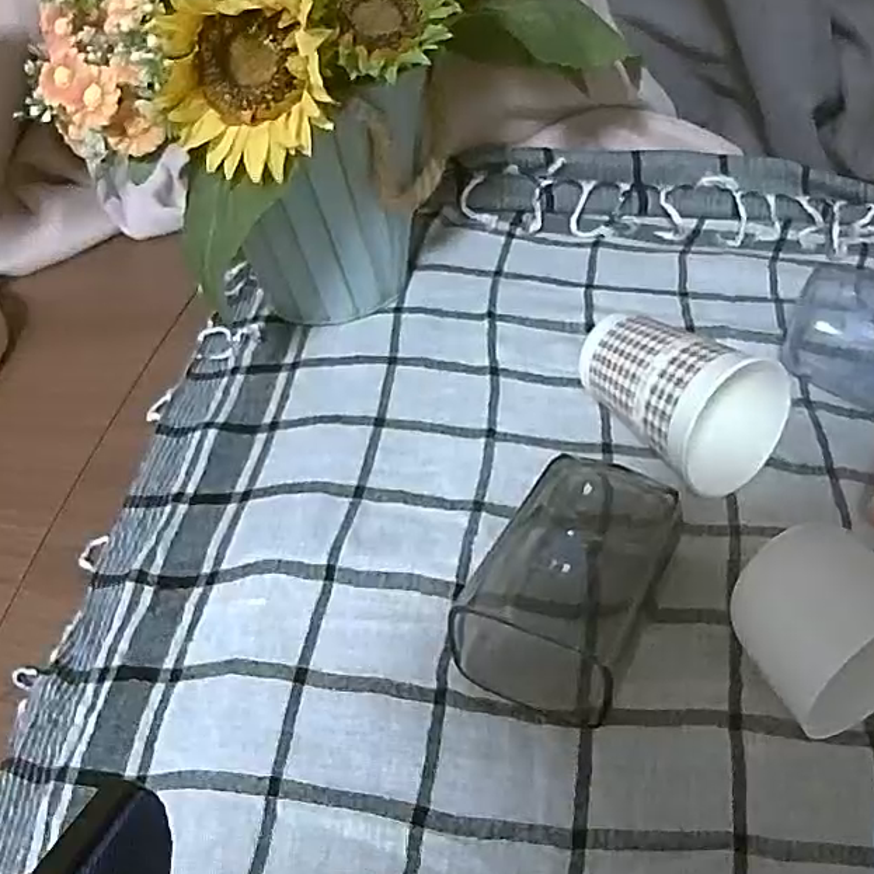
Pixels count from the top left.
is a 3.7 cm opening between the fingers wide enough for the patterned paper cup seen at [682, 401]?
a. No
b. Yes
a. No
Up or down in the image: which way must the patterned paper cup seen at [682, 401] move to reach the white cup seen at [828, 629]?
a. down
b. up
a. down
Express, in the camera's frame, the shift needed to bring the white cup seen at [828, 629] to the location of the sunflower vase seen at [331, 222]: left/right, up/down, forward/back.
a. 21.7 cm right; 21.3 cm down; 16.5 cm forward
b. 21.7 cm right; 21.3 cm up; 16.5 cm forward
c. 21.7 cm left; 21.3 cm up; 16.5 cm forward
d. 21.7 cm left; 21.3 cm down; 16.5 cm forward
c. 21.7 cm left; 21.3 cm up; 16.5 cm forward
Which direction, right or left, would a robot push the white cup seen at [828, 629] to get it to the patterned paper cup seen at [682, 401]?
a. left
b. right
a. left
